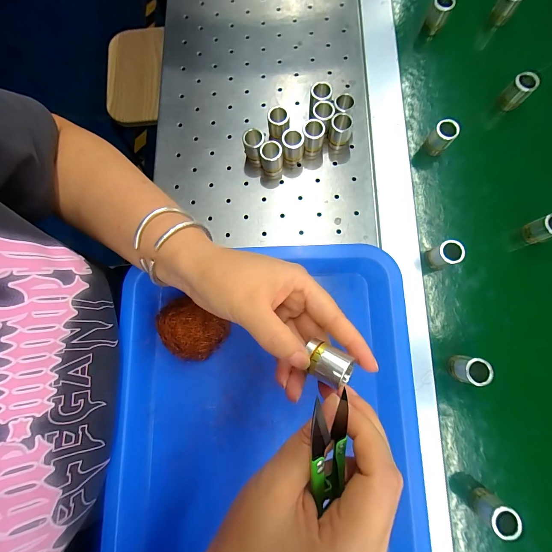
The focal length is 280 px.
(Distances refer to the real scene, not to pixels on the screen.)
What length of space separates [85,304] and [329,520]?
0.211 meters

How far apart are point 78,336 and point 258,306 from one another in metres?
0.143

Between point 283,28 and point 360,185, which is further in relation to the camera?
point 283,28

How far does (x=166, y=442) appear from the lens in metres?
0.256

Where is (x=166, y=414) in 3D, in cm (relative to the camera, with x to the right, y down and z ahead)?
(-10.1, 12.8, 26.3)

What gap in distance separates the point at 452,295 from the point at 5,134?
1.292ft

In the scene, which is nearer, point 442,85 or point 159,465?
point 159,465

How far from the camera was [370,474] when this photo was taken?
12.3 cm

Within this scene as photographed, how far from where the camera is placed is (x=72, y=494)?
194 mm

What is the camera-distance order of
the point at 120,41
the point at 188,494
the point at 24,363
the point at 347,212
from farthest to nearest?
the point at 120,41 > the point at 347,212 > the point at 188,494 > the point at 24,363

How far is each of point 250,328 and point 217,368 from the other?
118 millimetres

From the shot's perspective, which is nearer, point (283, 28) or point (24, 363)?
point (24, 363)

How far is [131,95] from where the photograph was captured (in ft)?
2.143

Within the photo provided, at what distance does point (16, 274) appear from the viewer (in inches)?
6.99

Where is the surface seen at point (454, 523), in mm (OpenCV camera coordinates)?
(159, 220, 253)

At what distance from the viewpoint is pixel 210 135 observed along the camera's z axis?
1.076ft

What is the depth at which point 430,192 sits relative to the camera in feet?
1.013

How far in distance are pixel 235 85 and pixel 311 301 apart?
29.3 cm

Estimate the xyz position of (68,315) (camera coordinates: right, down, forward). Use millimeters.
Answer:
(-150, 28, 206)

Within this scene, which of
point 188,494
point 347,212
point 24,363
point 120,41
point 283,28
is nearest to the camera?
point 24,363

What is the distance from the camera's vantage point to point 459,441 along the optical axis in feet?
0.877

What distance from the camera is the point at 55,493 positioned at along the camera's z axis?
0.186 meters

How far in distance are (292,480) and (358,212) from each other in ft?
0.809
